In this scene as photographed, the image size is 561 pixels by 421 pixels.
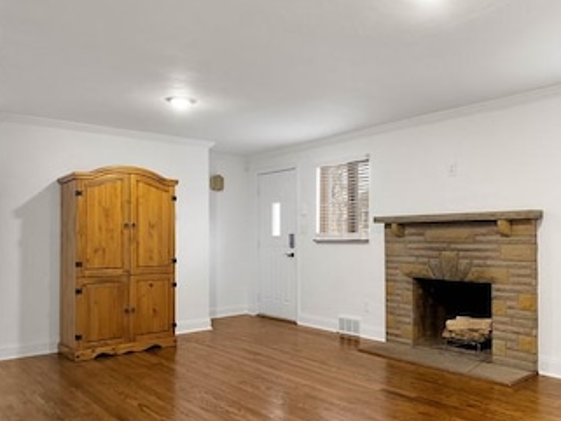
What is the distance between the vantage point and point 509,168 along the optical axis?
14.3 ft

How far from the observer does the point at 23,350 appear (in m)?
5.69

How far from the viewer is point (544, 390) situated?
359 cm

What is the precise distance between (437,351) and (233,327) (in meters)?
2.90

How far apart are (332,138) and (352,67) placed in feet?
8.68

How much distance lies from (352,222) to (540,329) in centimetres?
269

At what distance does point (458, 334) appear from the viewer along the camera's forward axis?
16.0 ft

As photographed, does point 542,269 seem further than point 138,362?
No

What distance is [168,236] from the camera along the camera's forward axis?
5993 mm

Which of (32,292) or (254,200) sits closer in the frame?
(32,292)

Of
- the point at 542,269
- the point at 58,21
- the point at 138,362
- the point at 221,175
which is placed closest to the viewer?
the point at 58,21

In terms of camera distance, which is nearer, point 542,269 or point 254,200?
point 542,269

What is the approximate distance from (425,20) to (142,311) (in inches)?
165

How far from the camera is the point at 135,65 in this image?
13.1 ft

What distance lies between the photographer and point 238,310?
26.0 feet

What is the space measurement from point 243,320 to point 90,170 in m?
2.75

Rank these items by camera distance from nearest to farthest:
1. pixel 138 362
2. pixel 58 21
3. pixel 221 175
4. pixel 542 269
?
pixel 58 21
pixel 542 269
pixel 138 362
pixel 221 175

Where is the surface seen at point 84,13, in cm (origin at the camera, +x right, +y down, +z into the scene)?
(-101, -105, 312)

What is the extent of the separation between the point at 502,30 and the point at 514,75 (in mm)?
937

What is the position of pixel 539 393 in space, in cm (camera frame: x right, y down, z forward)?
(189, 135, 352)

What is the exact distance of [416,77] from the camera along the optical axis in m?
3.95

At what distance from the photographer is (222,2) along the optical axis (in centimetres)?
287

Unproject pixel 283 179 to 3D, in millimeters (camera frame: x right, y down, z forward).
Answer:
(96, -428, 7433)
